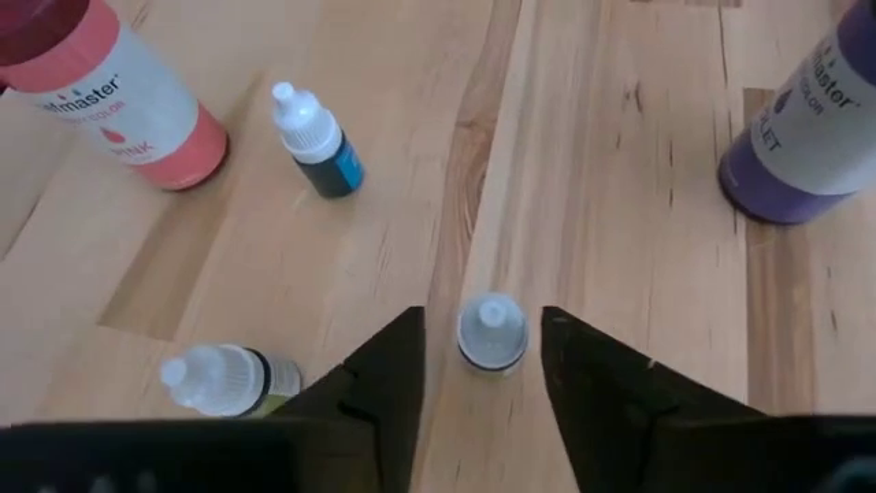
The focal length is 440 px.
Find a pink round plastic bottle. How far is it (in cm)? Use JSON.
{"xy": [121, 93], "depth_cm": 12.8}
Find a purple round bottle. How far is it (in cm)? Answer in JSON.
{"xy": [809, 130], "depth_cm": 11.1}
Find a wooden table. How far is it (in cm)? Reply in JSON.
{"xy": [615, 163], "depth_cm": 15.7}
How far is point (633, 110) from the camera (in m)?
0.164
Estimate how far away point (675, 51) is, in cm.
17.2
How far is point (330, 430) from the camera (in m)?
0.043
